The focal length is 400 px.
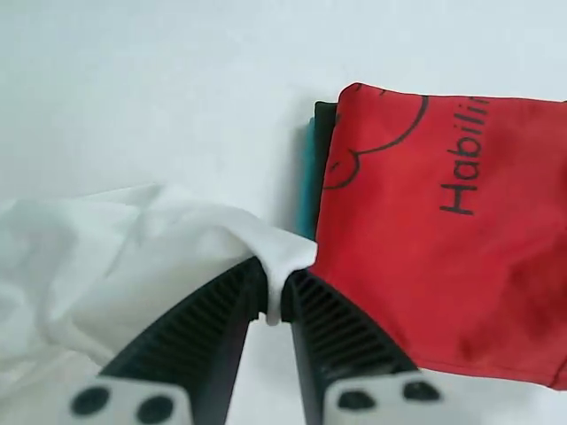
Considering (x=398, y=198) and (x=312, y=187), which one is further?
(x=312, y=187)

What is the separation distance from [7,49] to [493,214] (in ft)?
1.073

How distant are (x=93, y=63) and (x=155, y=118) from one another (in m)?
0.060

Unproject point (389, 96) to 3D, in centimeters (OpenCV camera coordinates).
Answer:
(5.5, -6.6, 22.7)

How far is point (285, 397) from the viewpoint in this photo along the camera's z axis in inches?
9.09

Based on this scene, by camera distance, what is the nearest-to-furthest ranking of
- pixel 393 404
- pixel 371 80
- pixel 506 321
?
pixel 393 404
pixel 506 321
pixel 371 80

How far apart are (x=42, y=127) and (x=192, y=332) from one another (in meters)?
0.231

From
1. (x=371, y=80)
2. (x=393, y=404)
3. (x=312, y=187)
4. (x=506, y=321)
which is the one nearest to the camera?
(x=393, y=404)

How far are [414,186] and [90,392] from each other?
17.5 centimetres

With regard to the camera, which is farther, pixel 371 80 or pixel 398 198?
pixel 371 80

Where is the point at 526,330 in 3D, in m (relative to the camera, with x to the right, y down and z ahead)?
(0.112, 0.056, 0.192)

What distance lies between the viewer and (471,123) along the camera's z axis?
223 millimetres

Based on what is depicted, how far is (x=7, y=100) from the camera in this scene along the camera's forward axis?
264 millimetres

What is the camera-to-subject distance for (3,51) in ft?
0.896

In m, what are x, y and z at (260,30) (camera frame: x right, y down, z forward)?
(-0.023, -0.134, 0.294)

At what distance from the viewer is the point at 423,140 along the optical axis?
21.9 centimetres

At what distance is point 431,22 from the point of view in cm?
30.8

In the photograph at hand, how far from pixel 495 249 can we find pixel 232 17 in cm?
23.7

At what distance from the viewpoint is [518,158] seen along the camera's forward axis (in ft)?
0.695

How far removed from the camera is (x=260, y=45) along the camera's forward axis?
29.1 centimetres

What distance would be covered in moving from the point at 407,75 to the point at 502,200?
5.17 inches

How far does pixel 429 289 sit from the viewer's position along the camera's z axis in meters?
0.195
